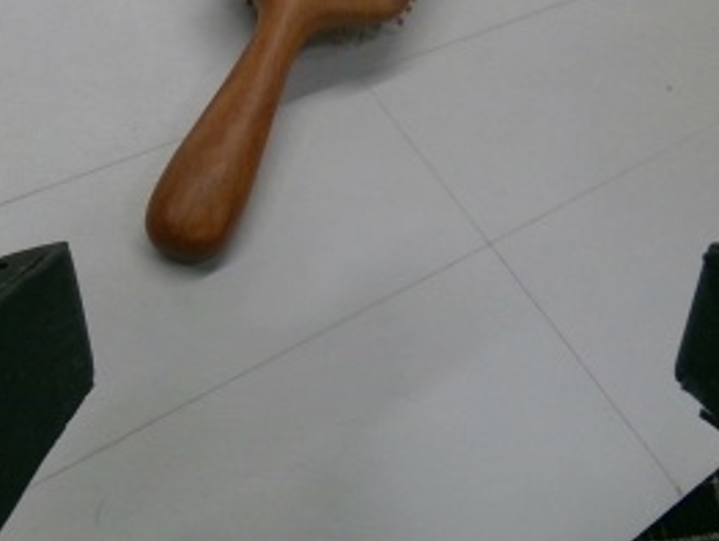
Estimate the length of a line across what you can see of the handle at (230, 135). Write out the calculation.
Physical size ≈ 2.4 cm
Endpoints: (199, 120), (263, 152)
Apparent size = √((263 − 199)² + (152 − 120)²) = 72 px
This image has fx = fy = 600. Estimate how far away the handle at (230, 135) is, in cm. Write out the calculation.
Depth = focal length × physical size ÷ apparent size = 600 × 2.4 ÷ 72 = 20.0 cm
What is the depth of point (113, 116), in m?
0.225
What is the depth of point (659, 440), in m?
0.204
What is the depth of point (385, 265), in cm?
21.6
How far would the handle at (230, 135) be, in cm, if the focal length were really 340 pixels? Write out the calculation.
Depth = focal length × physical size ÷ apparent size = 340 × 2.4 ÷ 72 = 11.3 cm
